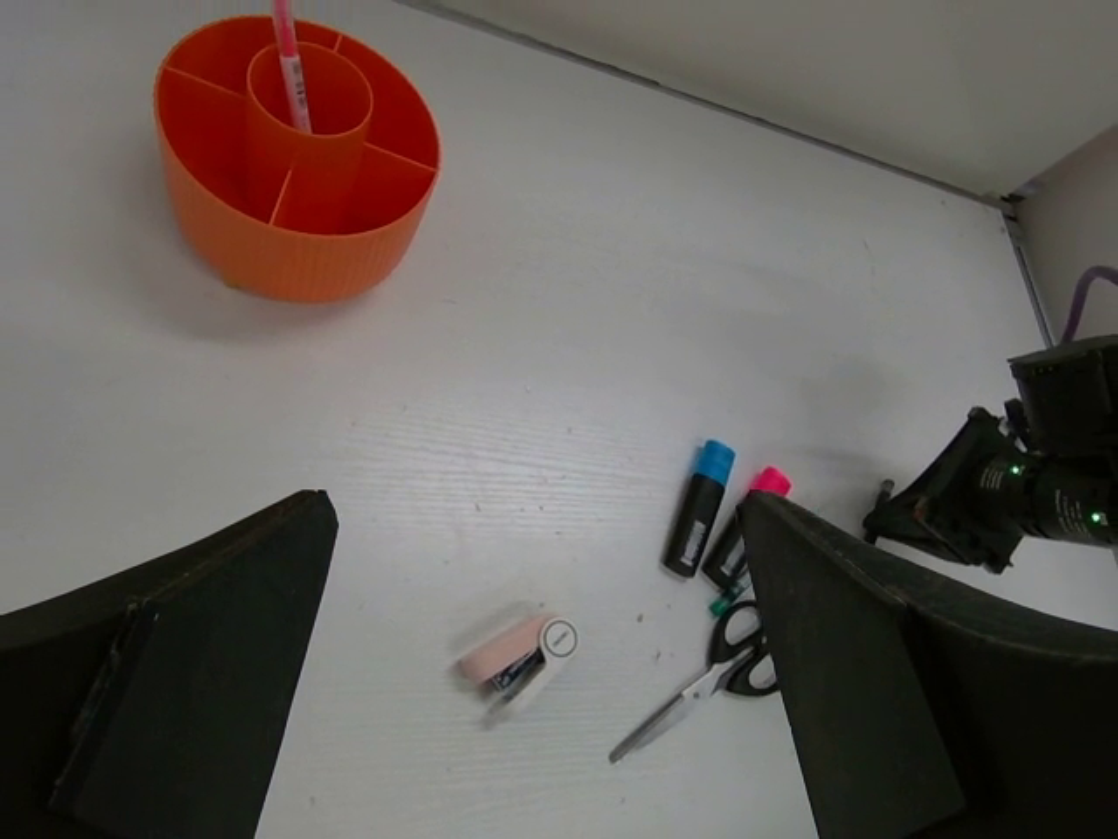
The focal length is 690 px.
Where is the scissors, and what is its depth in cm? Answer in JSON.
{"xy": [731, 659], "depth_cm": 46.7}
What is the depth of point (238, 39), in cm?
37.9
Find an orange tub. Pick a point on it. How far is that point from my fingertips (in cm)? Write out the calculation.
Where the fingertips would meet: at (537, 503), depth ≈ 14.9 cm
Orange tub: at (304, 193), depth ≈ 37.5 cm
Ahead = object depth - fingertip depth = 37.5 - 14.9 = 22.6 cm
Right of the fingertips ≈ -13.7 cm
Down from the fingertips ≈ -14.6 cm
Straight-line distance = √(ahead² + right² + down²) = √(22.6² + (-13.7)² + (-14.6)²) = 30.2 cm
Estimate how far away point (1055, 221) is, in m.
0.849
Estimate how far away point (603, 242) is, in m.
0.555
